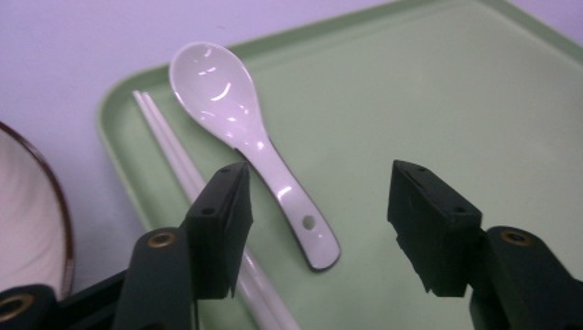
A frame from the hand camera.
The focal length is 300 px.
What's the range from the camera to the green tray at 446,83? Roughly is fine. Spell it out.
twenty-two centimetres
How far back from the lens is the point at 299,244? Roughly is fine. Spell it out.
fourteen centimetres
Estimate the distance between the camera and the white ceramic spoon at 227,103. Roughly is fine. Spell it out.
sixteen centimetres
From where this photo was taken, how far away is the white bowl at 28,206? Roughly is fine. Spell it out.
eleven centimetres
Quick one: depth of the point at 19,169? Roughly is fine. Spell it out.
eleven centimetres
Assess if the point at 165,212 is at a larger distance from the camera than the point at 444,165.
no
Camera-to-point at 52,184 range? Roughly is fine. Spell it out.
ten centimetres
